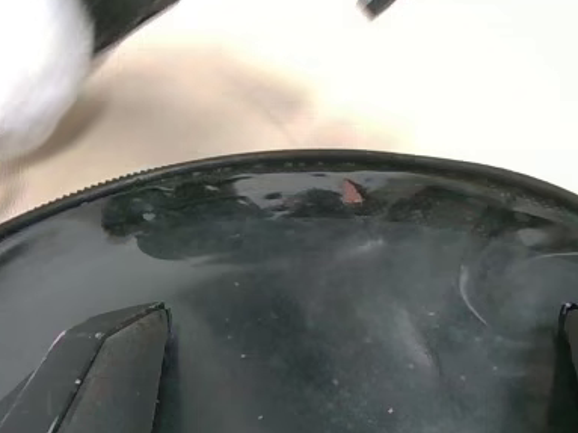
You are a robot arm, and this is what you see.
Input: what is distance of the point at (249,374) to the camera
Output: 4.0 inches
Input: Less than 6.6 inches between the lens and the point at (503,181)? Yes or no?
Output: Yes
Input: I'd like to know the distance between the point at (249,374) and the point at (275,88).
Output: 3.7 inches
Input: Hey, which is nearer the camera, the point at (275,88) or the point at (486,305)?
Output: The point at (486,305)
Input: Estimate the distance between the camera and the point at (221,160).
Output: 5.1 inches
